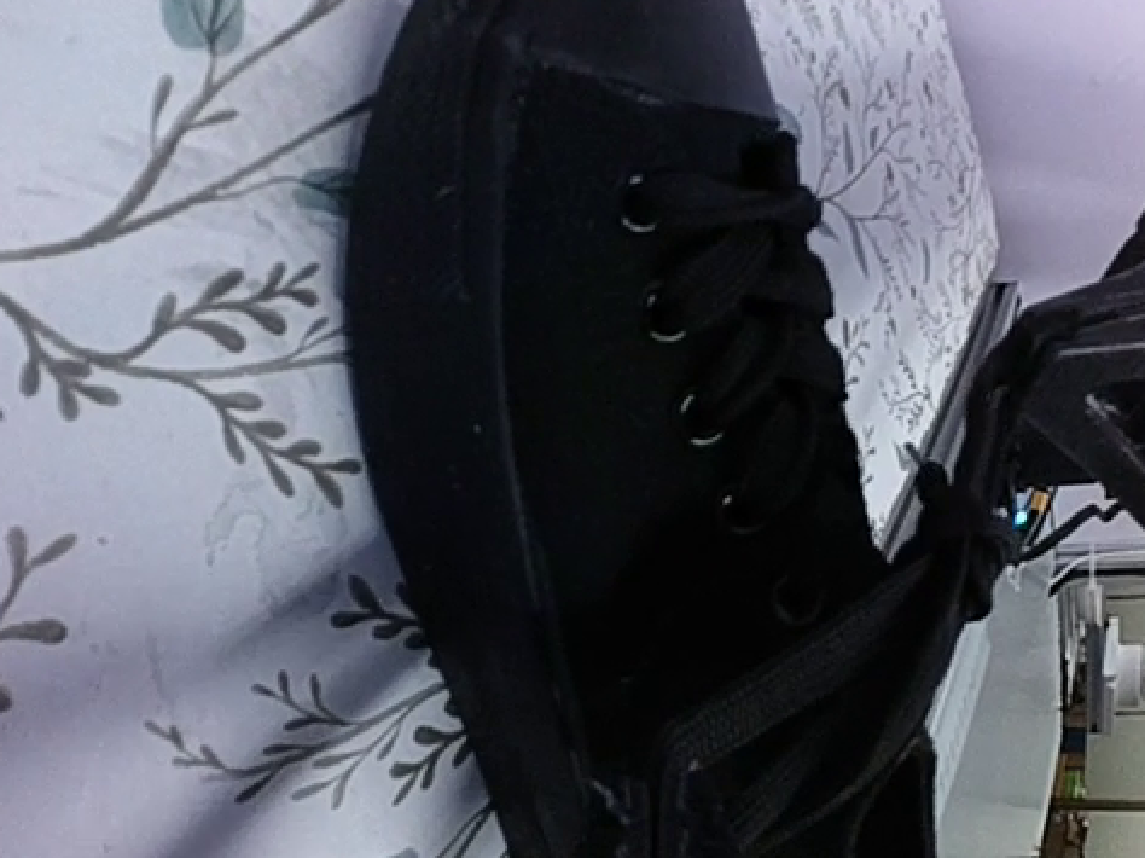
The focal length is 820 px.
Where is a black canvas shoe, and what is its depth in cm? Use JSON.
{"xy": [694, 670], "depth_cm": 11.6}
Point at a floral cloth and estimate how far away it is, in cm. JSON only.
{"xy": [179, 750], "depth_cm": 8.6}
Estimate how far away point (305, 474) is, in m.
0.109
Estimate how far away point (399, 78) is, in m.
0.112
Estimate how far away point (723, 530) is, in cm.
12.3
